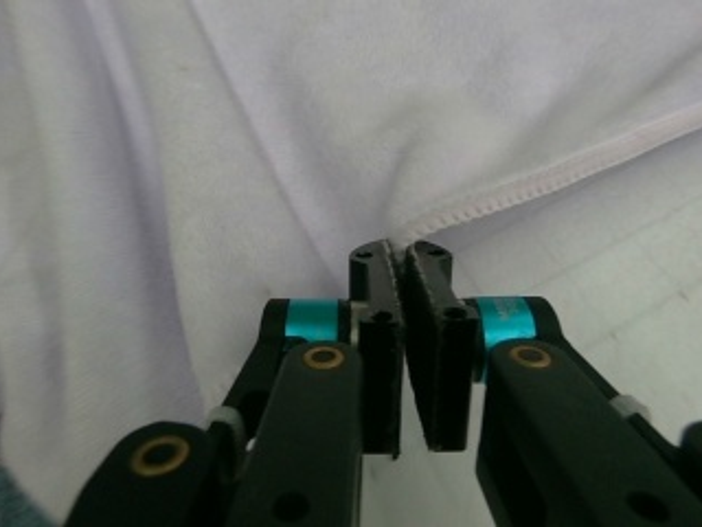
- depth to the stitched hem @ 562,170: 13cm
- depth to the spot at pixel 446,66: 16cm
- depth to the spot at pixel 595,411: 6cm
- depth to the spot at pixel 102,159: 16cm
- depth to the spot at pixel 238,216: 14cm
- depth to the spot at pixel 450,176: 14cm
